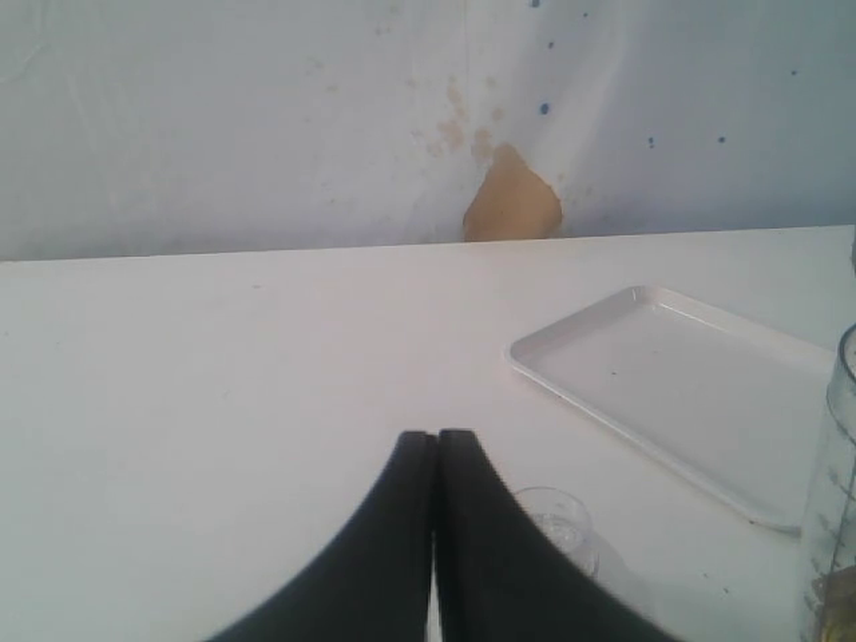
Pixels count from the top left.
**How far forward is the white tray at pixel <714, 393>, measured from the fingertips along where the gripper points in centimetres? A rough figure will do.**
30 cm

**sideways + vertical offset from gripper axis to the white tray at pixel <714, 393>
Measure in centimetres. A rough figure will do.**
right: 19 cm / down: 15 cm

